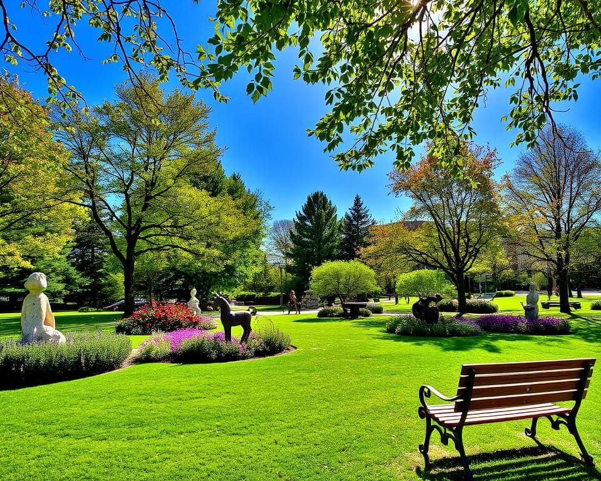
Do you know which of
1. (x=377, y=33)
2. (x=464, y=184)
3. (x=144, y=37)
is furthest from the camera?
(x=464, y=184)

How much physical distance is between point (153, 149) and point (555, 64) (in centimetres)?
1786

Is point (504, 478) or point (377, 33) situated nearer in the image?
point (504, 478)

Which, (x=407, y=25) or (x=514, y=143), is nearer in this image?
(x=407, y=25)

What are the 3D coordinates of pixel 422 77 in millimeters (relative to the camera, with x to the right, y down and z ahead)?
(2051, -2747, 5414)

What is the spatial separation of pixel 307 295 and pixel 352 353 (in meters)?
31.7

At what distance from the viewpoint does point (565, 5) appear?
558cm

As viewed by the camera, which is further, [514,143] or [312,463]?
[514,143]

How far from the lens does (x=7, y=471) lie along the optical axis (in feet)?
11.3

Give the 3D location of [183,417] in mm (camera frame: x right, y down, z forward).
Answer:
(-1770, 2667, 4848)

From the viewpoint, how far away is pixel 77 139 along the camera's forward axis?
57.6ft

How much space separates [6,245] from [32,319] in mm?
12328

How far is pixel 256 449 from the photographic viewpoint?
384 centimetres

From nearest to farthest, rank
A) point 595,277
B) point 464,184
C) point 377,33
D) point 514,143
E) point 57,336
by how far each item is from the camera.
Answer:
point 377,33, point 514,143, point 57,336, point 464,184, point 595,277

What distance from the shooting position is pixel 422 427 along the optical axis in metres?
4.38

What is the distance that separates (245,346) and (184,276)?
25235 mm

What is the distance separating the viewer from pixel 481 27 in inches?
218

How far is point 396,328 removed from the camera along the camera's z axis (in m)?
14.0

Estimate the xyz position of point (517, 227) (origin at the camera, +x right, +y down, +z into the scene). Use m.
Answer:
(14.22, -0.84, 21.08)

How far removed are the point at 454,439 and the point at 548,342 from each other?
1085cm

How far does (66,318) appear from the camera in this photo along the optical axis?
75.3ft

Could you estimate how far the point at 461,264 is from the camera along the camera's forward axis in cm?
2119

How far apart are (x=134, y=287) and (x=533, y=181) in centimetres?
3680
